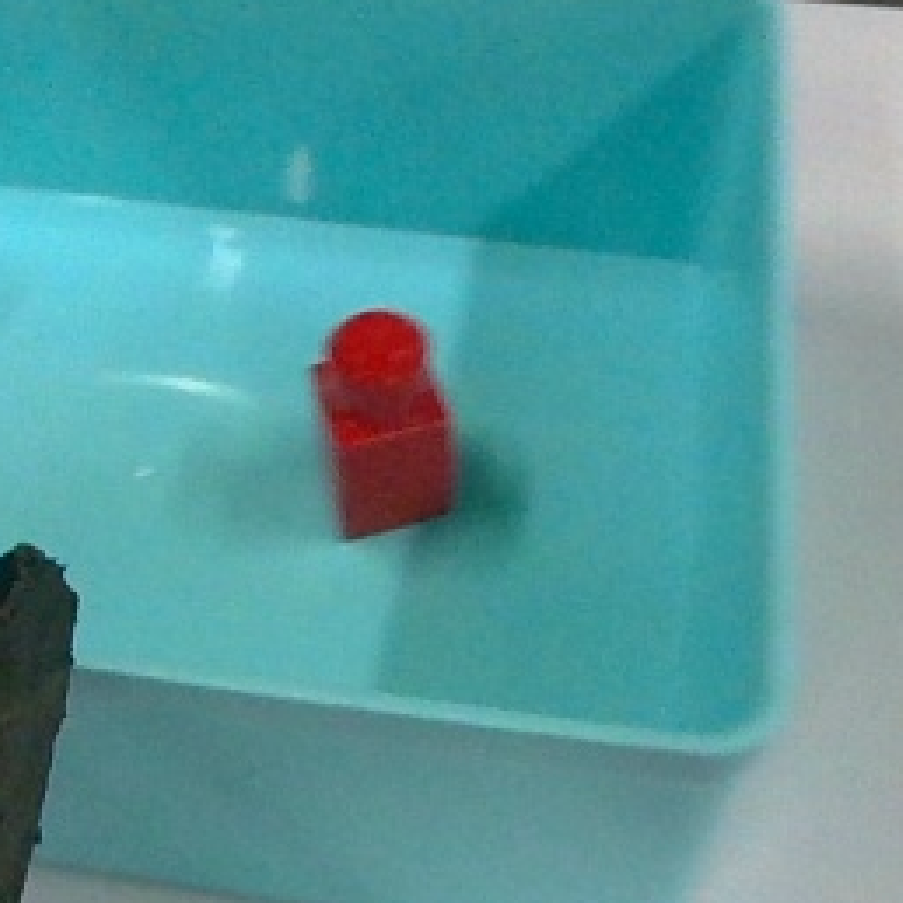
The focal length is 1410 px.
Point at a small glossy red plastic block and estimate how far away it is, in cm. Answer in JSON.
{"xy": [390, 428], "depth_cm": 35.5}
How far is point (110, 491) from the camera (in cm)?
38.5
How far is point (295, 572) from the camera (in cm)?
36.6
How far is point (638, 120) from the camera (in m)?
0.428
